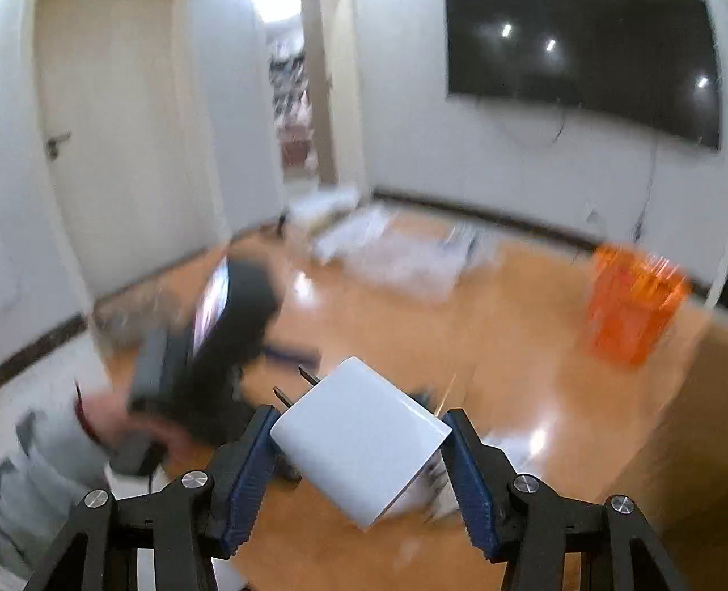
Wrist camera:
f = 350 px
Weighing the surface at column 350, row 436 against the surface at column 349, row 531 for camera distance, the nearer is the surface at column 350, row 436.
Taking depth into account, the surface at column 350, row 436 and the surface at column 592, row 192 are 6.6 ft apart.
Seen from the camera, the surface at column 592, row 192 lies further off than the surface at column 69, row 343 by about 0.8 ft.
In camera coordinates, the surface at column 515, row 464 has a depth of 0.8 ft.
The surface at column 547, row 68 lies at roughly 4.4 ft from the camera.
The camera's distance to the surface at column 495, row 48 comes out to 4.8 ft.
